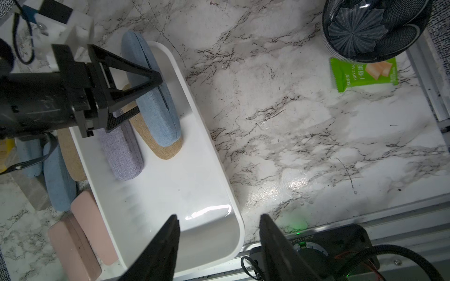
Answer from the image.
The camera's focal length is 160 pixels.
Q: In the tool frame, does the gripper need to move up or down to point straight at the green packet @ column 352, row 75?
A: Move the gripper up.
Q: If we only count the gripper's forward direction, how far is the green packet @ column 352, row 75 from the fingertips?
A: Close to 19.8 centimetres.
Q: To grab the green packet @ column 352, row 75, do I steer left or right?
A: Hmm, right.
